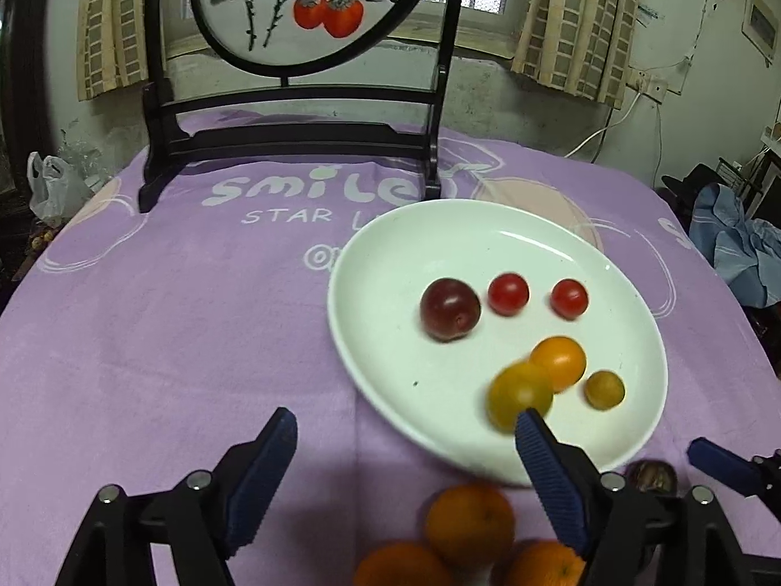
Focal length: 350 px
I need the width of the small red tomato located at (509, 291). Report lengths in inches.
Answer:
I'd say 1.2 inches.
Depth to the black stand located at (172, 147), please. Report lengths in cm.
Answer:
Maybe 32.5 centimetres.
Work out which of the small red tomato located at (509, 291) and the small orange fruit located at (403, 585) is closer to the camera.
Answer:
I'd say the small orange fruit.
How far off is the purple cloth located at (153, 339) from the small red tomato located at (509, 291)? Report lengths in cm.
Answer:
Estimated: 25.8 centimetres.
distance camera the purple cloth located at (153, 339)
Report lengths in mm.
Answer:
Roughly 199 millimetres from the viewpoint.
